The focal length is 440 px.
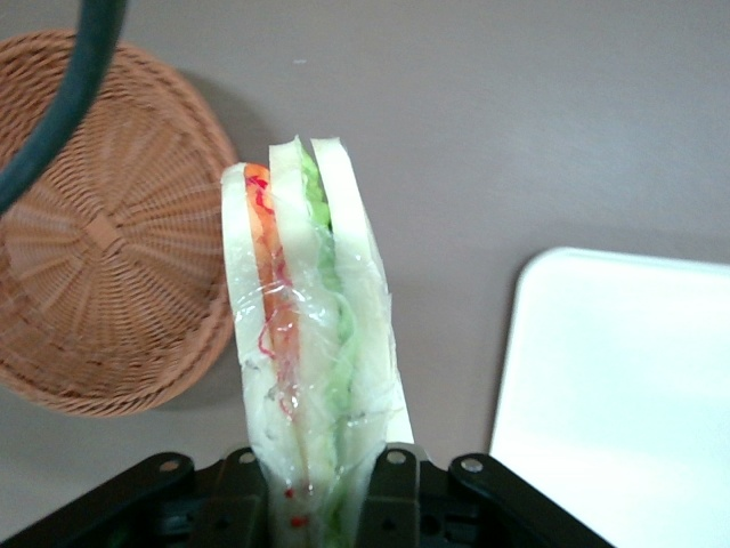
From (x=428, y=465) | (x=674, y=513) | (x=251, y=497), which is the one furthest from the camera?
(x=674, y=513)

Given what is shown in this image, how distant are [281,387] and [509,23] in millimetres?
311

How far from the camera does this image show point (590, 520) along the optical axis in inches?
14.06

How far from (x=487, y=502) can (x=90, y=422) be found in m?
0.442

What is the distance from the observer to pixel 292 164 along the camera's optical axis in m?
0.147

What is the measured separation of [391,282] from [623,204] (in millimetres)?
179

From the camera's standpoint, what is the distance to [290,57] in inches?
13.34

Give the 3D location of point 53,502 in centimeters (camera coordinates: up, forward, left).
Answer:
(-22.3, 44.1, 31.5)

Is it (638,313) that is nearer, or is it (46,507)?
(638,313)

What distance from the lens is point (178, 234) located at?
35.9cm

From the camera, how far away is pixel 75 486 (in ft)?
1.423

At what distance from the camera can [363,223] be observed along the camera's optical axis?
0.145m

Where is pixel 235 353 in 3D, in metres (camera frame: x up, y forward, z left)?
(-0.064, 0.383, 0.115)

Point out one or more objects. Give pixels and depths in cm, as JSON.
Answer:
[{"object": "sandwich", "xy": [307, 344], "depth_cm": 12.7}]

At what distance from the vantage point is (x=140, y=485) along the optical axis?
0.103 metres

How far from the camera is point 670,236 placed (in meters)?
0.318

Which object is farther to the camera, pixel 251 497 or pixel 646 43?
pixel 646 43

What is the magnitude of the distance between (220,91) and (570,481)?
420 mm
